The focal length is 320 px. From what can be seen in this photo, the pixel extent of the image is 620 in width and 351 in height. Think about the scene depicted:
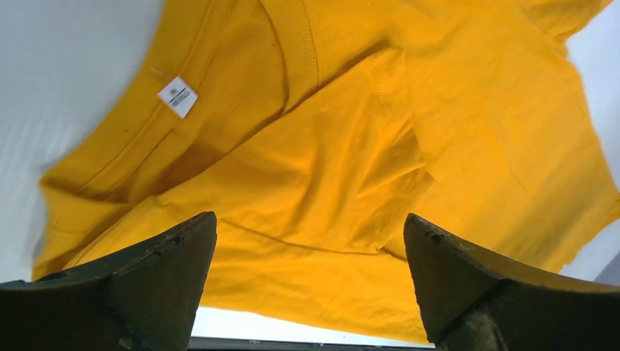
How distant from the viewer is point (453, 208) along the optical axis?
12.50 inches

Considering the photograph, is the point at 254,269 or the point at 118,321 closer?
the point at 118,321

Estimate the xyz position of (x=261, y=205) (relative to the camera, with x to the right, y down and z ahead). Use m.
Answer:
(-0.032, 0.022, 0.220)

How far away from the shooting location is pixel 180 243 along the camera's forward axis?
0.111m

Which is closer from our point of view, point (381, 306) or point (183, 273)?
point (183, 273)

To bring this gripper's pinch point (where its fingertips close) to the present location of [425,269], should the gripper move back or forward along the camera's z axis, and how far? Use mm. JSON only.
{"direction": "back", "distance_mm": 31}

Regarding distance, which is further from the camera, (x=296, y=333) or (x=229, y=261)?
(x=296, y=333)

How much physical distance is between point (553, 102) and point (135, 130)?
372 millimetres

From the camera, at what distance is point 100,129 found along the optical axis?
0.161 m

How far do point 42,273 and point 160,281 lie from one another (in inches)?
5.09

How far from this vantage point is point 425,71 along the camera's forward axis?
0.758ft

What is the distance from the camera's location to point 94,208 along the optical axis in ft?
0.558

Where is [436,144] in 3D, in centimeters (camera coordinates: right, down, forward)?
(11.1, -2.6, 26.9)

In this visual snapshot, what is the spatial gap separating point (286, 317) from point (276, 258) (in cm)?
7.5

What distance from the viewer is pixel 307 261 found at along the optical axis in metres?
0.260

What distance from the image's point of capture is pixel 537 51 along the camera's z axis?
0.270 meters

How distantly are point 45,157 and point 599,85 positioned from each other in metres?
0.485

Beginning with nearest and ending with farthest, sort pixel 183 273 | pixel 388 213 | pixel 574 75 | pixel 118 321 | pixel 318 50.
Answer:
pixel 118 321 < pixel 183 273 < pixel 318 50 < pixel 388 213 < pixel 574 75

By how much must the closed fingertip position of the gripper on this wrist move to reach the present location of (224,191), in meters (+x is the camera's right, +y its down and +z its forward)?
(-0.051, -0.008, 0.052)

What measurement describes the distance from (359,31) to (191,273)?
0.168 m

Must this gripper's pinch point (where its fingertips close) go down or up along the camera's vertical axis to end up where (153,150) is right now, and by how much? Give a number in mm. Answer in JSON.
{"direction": "up", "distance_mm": 32}

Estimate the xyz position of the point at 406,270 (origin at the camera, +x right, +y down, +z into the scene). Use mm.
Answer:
(103, 100, 325)

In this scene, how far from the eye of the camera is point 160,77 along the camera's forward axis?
0.161 meters

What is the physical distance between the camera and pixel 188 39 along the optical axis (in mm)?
159

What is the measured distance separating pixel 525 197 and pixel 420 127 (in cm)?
21.0

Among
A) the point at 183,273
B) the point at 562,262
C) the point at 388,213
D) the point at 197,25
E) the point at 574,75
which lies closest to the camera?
the point at 183,273

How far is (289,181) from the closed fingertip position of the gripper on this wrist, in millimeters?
73
